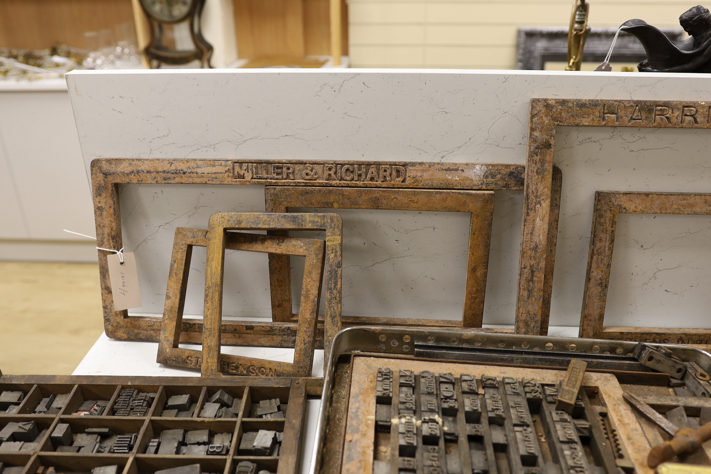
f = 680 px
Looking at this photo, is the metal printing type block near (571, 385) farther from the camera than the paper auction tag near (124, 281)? No.
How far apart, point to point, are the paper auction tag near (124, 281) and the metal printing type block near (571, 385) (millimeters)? 415
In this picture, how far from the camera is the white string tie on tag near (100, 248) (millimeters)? 643
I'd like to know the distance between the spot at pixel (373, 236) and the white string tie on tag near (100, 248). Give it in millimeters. 259
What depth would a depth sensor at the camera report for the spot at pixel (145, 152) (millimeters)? 630
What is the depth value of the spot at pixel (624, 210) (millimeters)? 595
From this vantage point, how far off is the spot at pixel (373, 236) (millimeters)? 637
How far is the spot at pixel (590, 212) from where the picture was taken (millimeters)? 612
